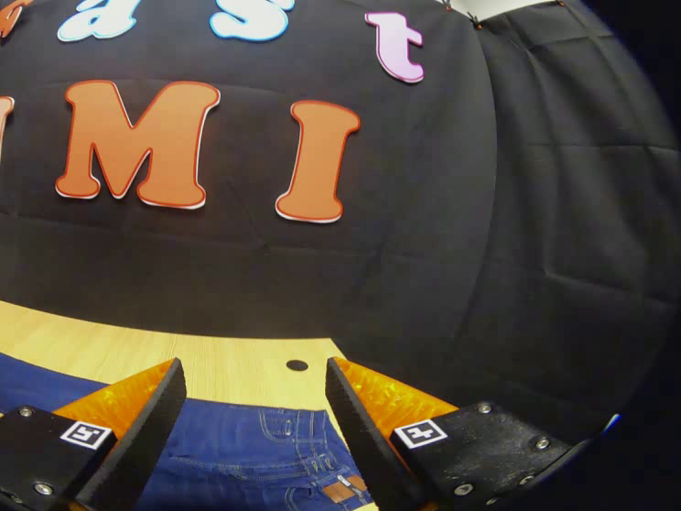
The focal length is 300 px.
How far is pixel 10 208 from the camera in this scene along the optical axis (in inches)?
13.09

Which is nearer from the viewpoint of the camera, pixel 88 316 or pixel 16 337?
pixel 16 337

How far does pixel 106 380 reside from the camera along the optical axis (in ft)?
1.226

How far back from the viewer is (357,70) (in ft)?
1.864

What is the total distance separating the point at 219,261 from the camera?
1.961 feet

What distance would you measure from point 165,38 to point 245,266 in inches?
24.48

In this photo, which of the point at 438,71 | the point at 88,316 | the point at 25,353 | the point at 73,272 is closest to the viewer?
the point at 25,353

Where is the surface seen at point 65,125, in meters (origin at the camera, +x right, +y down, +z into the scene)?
(-0.540, -0.309, 0.339)

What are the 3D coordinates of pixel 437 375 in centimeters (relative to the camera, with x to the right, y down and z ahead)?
(31.7, 39.7, 77.7)

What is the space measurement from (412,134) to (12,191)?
1.004 metres

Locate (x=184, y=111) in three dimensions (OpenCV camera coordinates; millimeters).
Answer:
(-286, -324, 446)

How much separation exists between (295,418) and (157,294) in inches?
17.23

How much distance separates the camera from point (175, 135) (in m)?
0.455

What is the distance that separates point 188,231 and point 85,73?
1.585ft

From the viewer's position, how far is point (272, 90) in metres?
0.506

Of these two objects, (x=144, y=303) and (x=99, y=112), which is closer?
(x=99, y=112)

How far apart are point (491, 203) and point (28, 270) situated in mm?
1278

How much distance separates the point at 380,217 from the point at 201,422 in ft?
2.033

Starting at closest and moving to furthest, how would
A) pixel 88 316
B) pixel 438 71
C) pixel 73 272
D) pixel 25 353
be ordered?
pixel 25 353 < pixel 73 272 < pixel 88 316 < pixel 438 71

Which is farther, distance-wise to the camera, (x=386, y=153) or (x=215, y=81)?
(x=386, y=153)

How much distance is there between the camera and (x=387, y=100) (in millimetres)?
622

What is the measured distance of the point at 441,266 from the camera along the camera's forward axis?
2.559 ft

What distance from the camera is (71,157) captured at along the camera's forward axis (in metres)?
0.372
